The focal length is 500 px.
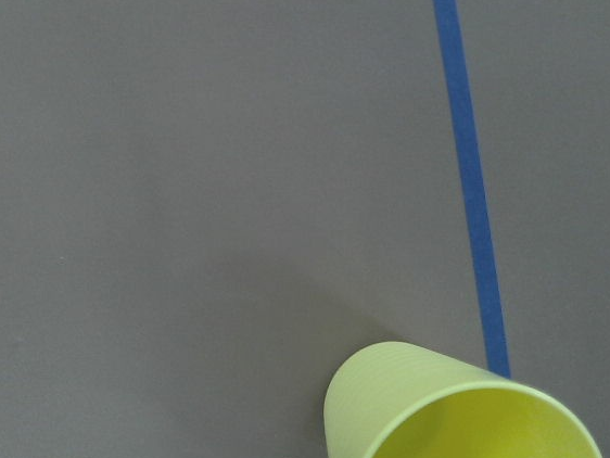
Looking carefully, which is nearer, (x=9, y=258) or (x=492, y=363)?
(x=9, y=258)

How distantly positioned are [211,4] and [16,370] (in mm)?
165

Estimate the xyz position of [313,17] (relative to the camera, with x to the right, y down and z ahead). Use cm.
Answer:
(0.3, -8.7, 20.8)

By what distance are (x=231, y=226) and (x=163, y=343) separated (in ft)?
0.18

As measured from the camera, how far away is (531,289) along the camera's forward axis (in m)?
0.23

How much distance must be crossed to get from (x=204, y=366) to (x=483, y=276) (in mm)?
126

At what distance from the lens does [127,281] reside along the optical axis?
0.662 feet

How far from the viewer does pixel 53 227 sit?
197 mm

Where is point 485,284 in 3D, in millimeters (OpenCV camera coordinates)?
(79, 25, 225)

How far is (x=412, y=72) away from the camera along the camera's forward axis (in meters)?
0.21

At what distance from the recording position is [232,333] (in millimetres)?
209

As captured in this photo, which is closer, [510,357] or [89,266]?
[89,266]

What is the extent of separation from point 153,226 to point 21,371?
77mm

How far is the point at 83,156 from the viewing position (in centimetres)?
19.7

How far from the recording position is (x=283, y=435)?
0.21 m

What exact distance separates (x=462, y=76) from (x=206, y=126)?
0.11 metres

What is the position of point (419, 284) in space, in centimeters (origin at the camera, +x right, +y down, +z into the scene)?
(4.9, 2.4, 22.0)

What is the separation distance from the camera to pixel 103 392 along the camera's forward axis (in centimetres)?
20.2

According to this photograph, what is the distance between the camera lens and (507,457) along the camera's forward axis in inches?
7.78

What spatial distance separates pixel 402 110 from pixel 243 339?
0.385 feet

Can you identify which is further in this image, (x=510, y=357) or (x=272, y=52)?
(x=510, y=357)
